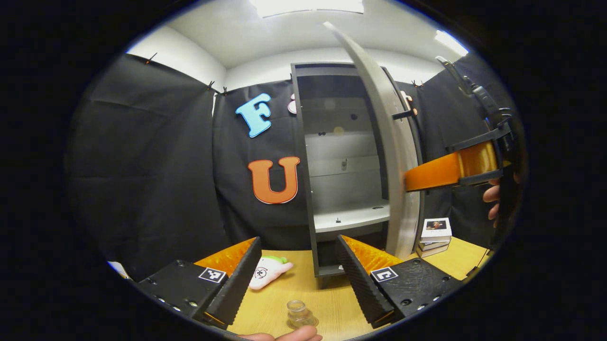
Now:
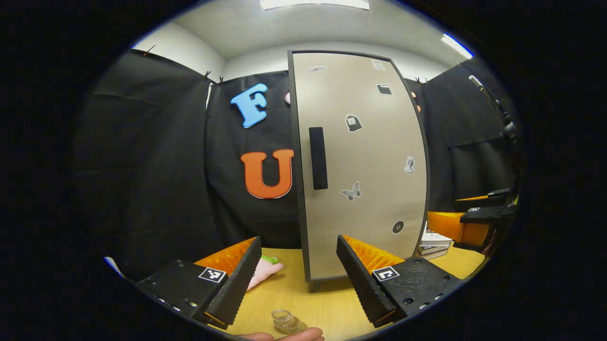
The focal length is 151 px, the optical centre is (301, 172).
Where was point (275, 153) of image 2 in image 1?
[281, 161]
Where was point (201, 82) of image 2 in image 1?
[206, 92]
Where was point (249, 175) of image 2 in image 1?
[256, 182]
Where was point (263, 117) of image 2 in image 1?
[268, 127]
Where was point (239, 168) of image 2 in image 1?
[247, 175]
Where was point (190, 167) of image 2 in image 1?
[199, 175]
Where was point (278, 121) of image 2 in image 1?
[282, 130]
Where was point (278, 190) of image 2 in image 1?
[285, 195]
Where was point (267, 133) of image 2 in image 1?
[272, 142]
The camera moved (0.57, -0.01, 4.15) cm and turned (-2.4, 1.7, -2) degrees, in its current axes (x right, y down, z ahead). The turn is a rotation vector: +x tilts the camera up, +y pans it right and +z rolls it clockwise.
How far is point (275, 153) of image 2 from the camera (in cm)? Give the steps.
Match in image 1: (281, 161)
Lens distortion: small
With the camera's turn undone = (281, 161) rotated by (2.4, -1.7, 2) degrees = (277, 154)
Disparity in x = 277 - 275 = 2 px, too small to triangulate
Estimated depth ≈ 79.9 cm
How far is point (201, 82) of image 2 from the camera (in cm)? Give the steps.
Match in image 1: (206, 92)
Lens distortion: too large to triangulate
Estimated depth ≈ 69.7 cm
